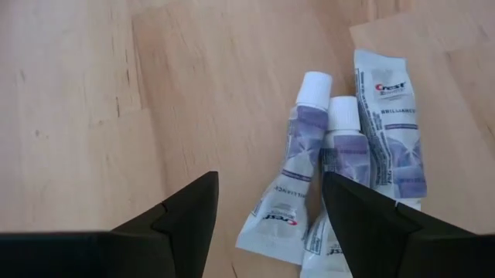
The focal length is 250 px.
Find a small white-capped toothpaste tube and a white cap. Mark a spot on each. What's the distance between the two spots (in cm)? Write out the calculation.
Small white-capped toothpaste tube: pixel (272, 235), depth ≈ 13.2 cm
White cap: pixel (313, 96), depth ≈ 12.9 cm
Offset in the image plane ≈ 7.5 cm
Depth offset = 13.2 - 12.9 = 0.3 cm
Straight-line distance = sqrt(offset in the image plane^2 + depth offset^2) = sqrt(7.5^2 + 0.3^2) = 7.5 cm
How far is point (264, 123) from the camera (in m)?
0.15
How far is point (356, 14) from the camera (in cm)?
16.1
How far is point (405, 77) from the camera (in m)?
0.14
